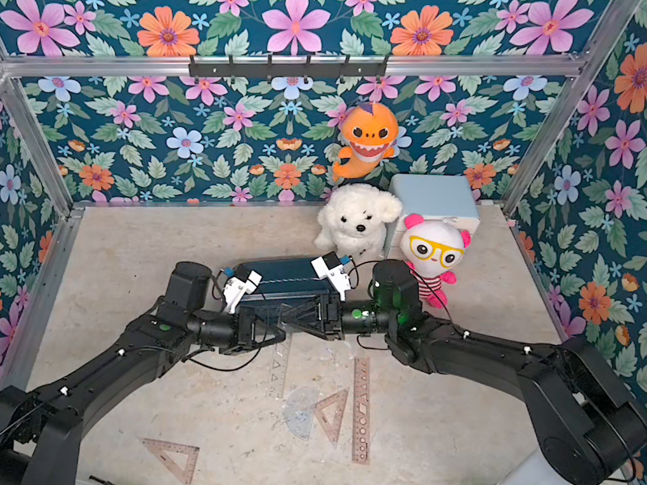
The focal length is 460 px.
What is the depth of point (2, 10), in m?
0.88
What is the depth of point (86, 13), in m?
0.88
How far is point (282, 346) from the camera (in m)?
0.79
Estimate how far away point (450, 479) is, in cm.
81.2
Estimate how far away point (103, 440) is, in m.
0.86
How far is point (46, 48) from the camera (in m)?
0.94
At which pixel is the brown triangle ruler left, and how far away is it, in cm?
(159, 448), 84.0 cm
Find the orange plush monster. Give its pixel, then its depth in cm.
(370, 130), 98.7 cm
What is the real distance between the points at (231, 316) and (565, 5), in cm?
84.8
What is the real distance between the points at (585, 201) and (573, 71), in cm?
27.0
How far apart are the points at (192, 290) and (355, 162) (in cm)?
55.7
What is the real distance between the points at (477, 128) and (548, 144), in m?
0.17
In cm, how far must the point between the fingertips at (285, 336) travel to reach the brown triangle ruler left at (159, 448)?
31.3
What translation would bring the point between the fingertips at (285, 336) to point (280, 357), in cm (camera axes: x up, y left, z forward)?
-3.2, 0.9, -1.2
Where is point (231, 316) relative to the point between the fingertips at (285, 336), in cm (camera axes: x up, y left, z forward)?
4.2, 8.9, -3.9
